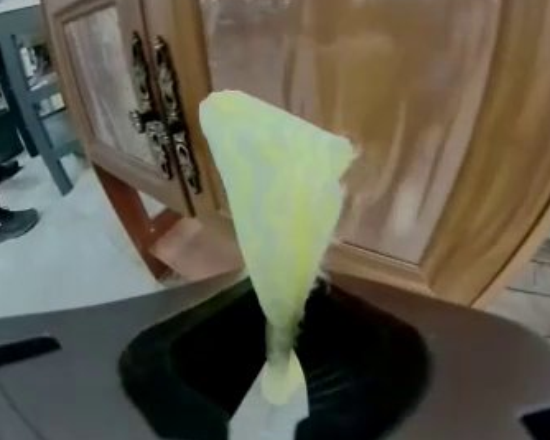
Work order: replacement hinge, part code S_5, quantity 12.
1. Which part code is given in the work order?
S_5
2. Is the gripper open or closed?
It is not clear from the photo whether the gripper is open or closed.
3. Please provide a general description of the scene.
The photo looks past a dark, curved device in the foreground towards a piece of furniture with panelled fronts. A pale object, wide at the top and narrow at the bottom, rises in the centre of the view. Part of a dark shoe and some blue-grey framework can be seen towards the left.
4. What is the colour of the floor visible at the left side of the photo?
Pale grey or white
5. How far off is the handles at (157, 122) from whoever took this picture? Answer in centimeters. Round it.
20 centimetres
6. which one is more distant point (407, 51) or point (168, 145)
point (168, 145)
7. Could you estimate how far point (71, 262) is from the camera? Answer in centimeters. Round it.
71 centimetres
